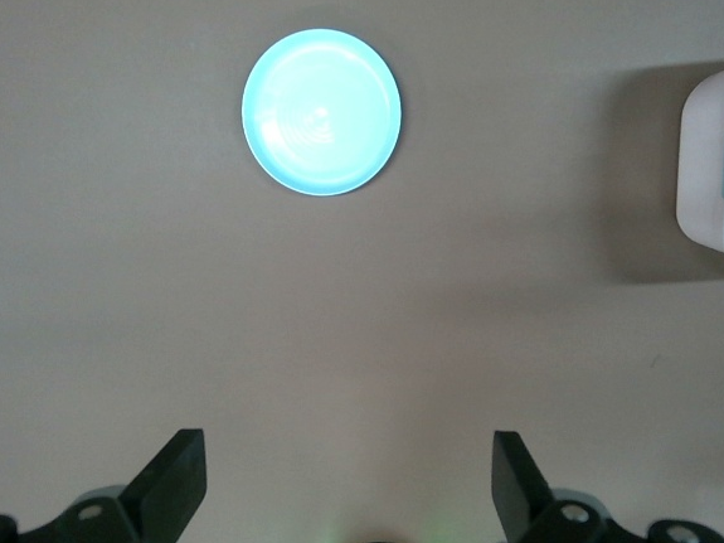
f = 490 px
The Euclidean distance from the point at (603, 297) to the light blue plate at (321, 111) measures 420 millimetres.
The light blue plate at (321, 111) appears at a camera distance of 576 millimetres.
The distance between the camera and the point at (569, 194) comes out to 585 millimetres.
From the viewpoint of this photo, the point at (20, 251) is 645 millimetres away.
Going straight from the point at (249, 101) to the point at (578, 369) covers 533 millimetres.
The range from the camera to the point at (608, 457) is 658 millimetres.
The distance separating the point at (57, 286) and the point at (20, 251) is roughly 63 millimetres.
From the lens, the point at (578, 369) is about 632 millimetres away.
